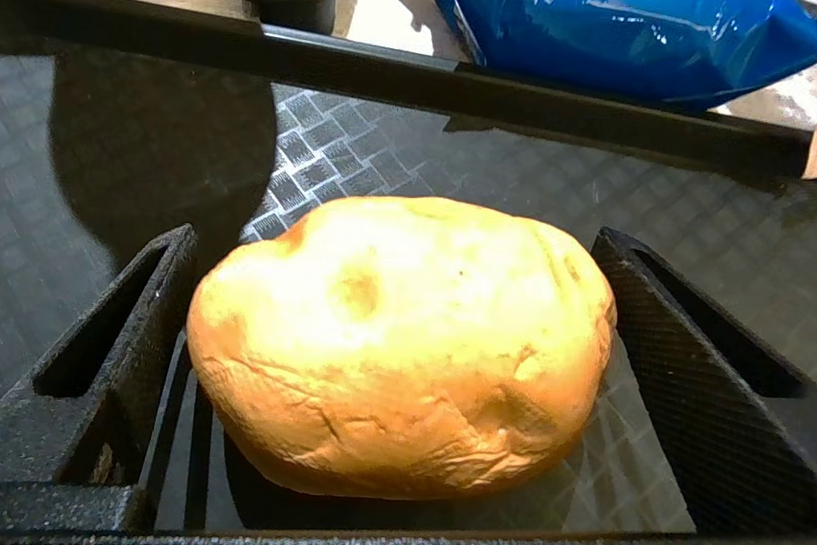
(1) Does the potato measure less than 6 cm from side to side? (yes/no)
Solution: no
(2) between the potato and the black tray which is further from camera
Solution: the black tray
